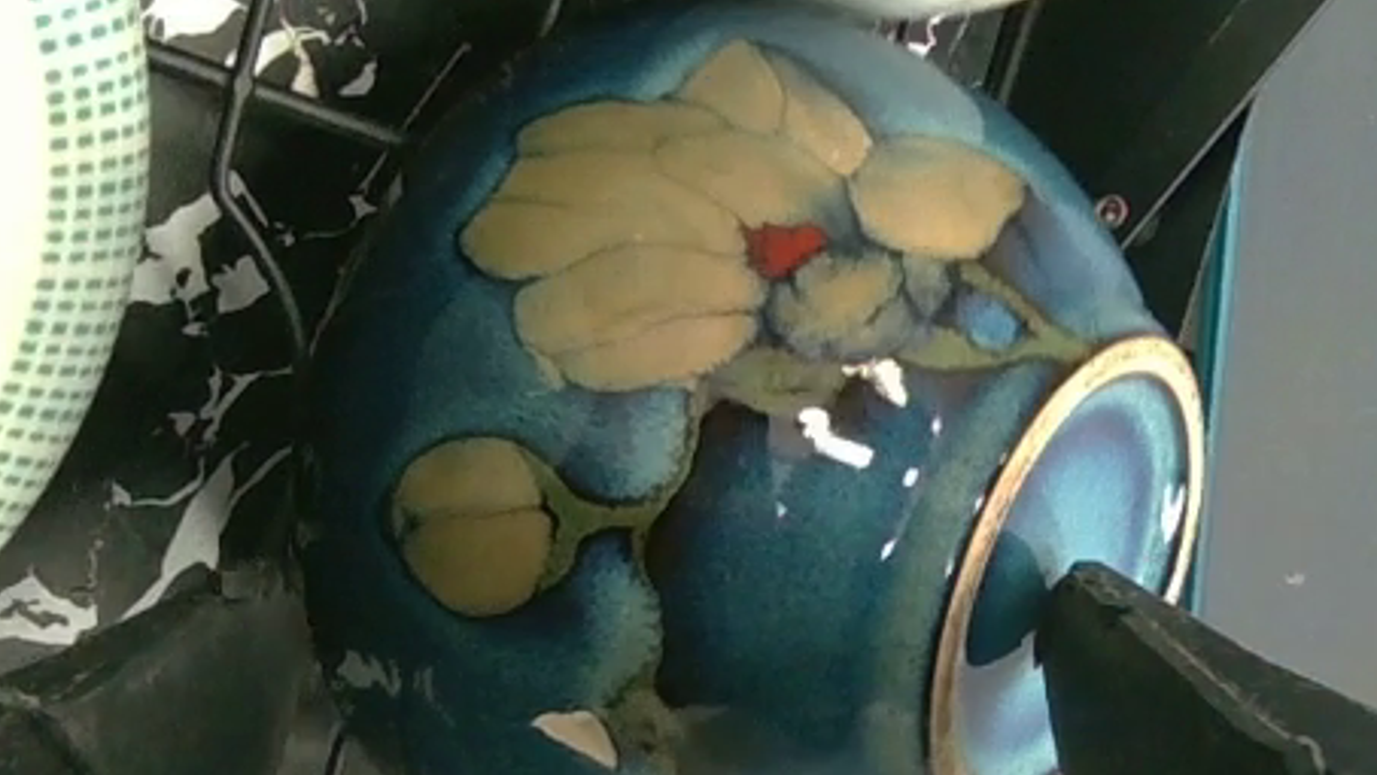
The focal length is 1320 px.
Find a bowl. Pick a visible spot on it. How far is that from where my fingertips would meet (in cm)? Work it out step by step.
Where the fingertips would meet: at (662, 586), depth ~ 14.9 cm
Bowl: at (752, 378), depth ~ 12.5 cm
Forward = object depth - fingertip depth = 12.5 - 14.9 = -2.4 cm
Right of the fingertips ~ 1.0 cm
Down from the fingertips ~ -2.2 cm
Total distance = sqrt(forward**2 + right**2 + down**2) = sqrt((-2.4)**2 + 1.0**2 + (-2.2)**2) = 3.4 cm
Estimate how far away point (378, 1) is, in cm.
16.9
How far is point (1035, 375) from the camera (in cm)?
12.9
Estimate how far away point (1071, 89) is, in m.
0.236
